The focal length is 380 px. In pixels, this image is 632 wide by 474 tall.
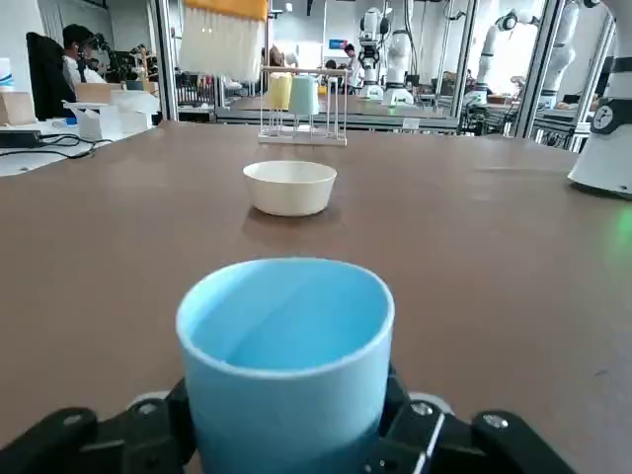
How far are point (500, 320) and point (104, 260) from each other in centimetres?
33.2

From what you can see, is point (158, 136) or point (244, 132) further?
point (244, 132)

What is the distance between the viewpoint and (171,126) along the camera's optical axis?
1.172 m

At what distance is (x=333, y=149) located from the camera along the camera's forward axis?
0.922m

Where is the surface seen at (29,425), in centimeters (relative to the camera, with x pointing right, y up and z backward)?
(-13.6, -8.6, -18.0)

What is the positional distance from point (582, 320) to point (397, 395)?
0.241m

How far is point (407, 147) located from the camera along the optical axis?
39.28 inches

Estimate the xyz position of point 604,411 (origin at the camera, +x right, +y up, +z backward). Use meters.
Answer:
(0.153, -0.090, -0.203)

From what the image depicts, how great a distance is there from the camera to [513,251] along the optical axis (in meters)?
0.398

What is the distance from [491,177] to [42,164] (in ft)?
2.655

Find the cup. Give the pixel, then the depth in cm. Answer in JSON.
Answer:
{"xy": [287, 356], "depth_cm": 16.2}

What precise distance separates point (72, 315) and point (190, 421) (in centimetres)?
19.0

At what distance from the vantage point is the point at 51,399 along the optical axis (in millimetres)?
195

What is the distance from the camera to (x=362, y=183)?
2.067 ft

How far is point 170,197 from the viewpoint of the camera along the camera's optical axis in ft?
1.701

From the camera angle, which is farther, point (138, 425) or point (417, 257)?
point (417, 257)

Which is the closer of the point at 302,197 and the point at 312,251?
the point at 312,251

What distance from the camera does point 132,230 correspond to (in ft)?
1.333
